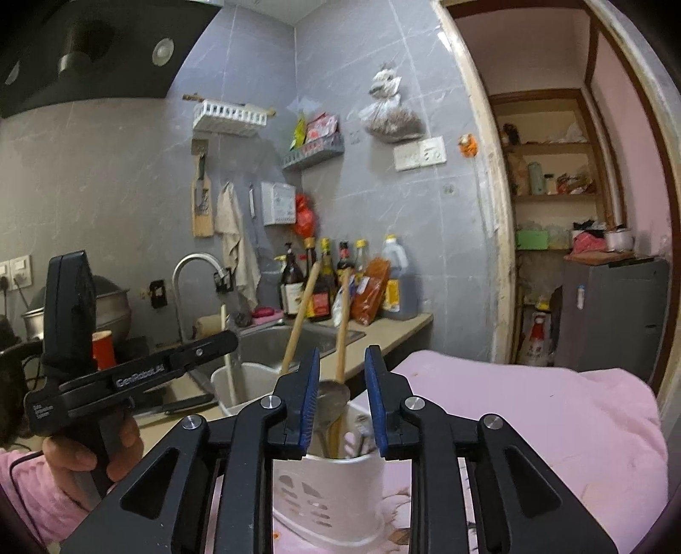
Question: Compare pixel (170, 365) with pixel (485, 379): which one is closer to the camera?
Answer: pixel (170, 365)

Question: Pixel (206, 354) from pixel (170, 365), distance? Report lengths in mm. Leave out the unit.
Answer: 44

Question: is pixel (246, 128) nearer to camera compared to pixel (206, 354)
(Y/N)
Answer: N

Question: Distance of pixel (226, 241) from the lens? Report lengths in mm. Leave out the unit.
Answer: 804

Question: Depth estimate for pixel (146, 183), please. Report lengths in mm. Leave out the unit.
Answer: 602

